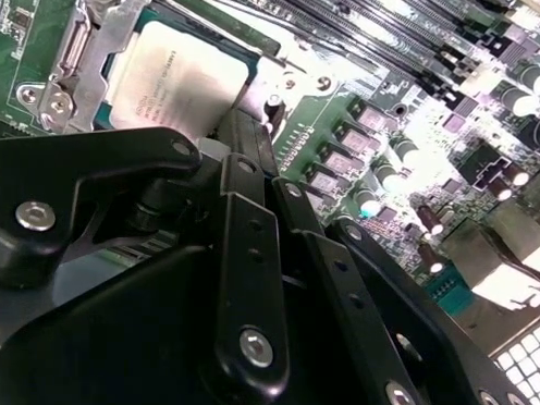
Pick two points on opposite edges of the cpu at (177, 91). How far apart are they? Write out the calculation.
True span ≈ 4.1 cm
Edges: (116, 65), (224, 111)
Apparent span = √((224 - 116)² + (111 - 65)²) = 117 px
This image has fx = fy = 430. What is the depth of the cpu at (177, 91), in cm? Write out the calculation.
Distance = focal length · true span / apparent span = 430 · 4.1 / 117 = 15.1 cm
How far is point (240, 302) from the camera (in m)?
0.071
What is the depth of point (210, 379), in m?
0.063
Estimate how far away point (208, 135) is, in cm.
16.4
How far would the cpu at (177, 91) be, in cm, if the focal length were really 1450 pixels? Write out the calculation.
Distance = focal length · true span / apparent span = 1450 · 4.1 / 117 = 50.8 cm
